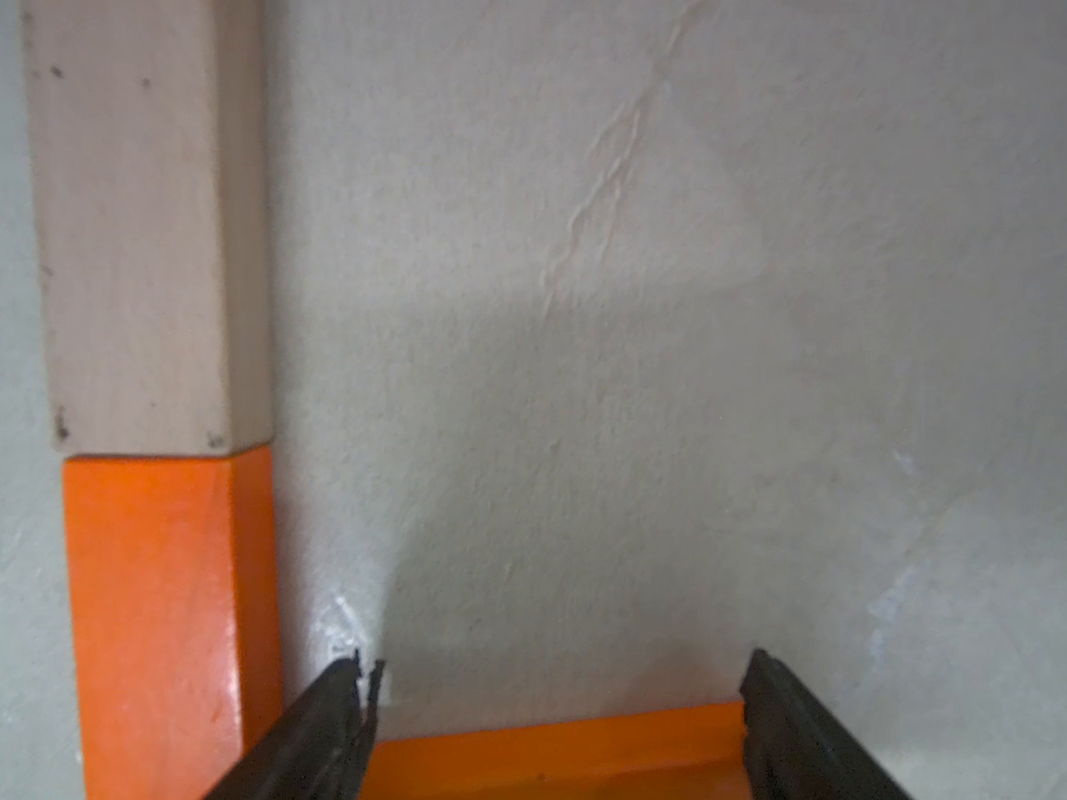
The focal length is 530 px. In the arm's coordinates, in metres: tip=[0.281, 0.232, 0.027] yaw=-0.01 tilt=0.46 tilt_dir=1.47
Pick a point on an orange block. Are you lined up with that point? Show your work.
Orange block: pixel (169, 523)
Where the gripper would land: (556, 672)
Offset right in the picture ≈ -0.066 m
Offset up in the picture ≈ 0.031 m
Picture right, in the arm's axes = (cos(yaw), sin(yaw)) = (cos(-0.01), sin(-0.01)) = (1.000, -0.010)
Picture up, in the arm's axes = (-sin(yaw), cos(yaw)) = (0.010, 1.000)
Move = offset right × picture right + offset up × picture up = -0.066 × (1.000, -0.010) + 0.031 × (0.010, 1.000) = (-0.066, 0.032) m
Goal = tip + move = (0.281, 0.232) + (-0.066, 0.032) = (0.215, 0.264) m
Length of the move = √((-0.066)² + 0.032²) = 0.073 m
Lined up (within 0.02 m)? 0.073 ≥ 0.02, so no
